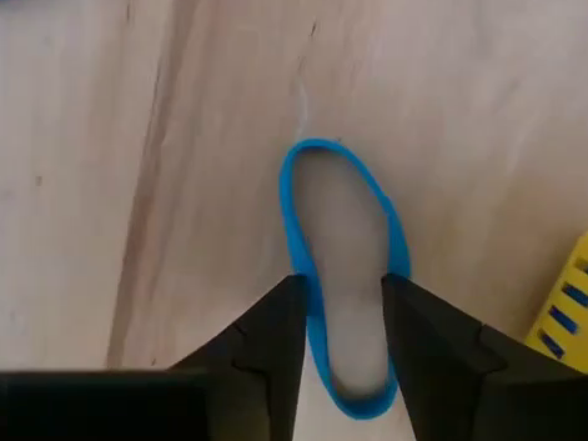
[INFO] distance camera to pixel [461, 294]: 10.9 centimetres
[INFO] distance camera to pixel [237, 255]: 10.5 centimetres
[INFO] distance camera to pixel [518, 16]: 9.2 centimetres
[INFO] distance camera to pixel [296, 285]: 9.7 centimetres
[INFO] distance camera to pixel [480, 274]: 10.7 centimetres
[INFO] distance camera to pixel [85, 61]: 9.4 centimetres
